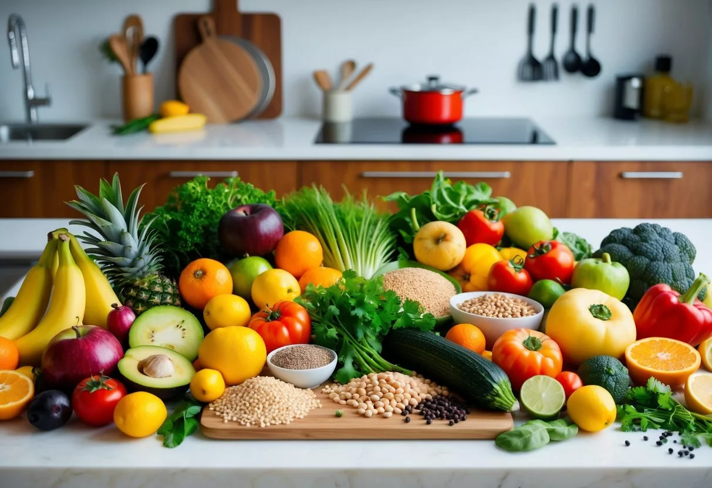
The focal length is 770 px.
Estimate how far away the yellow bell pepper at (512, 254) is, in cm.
181.3
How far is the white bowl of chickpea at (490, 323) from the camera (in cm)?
150.5
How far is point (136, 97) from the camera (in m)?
3.71
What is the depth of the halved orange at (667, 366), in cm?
135.7
